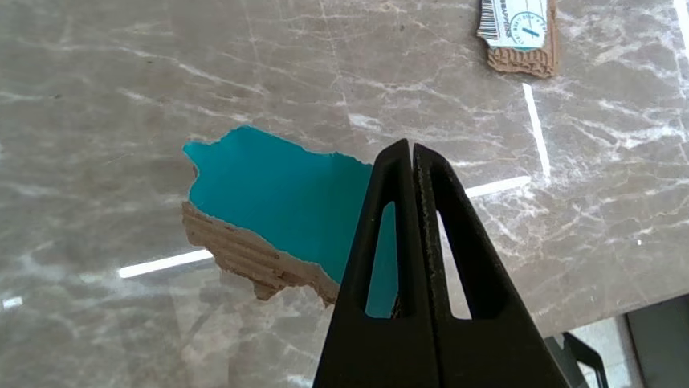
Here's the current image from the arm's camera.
[INFO] measured depth of pixel x=482, y=183: 0.25 m
[INFO] measured depth of pixel x=685, y=34: 0.28 m
[INFO] measured depth of pixel x=329, y=46: 0.24 m
[INFO] measured depth of pixel x=118, y=55: 0.23 m
[INFO] measured depth of pixel x=647, y=157: 0.27 m
[INFO] measured depth of pixel x=513, y=197: 0.25 m
[INFO] pixel x=521, y=266 distance from viewpoint: 0.25 m
[INFO] distance between pixel x=329, y=46 and pixel x=118, y=55: 0.09 m
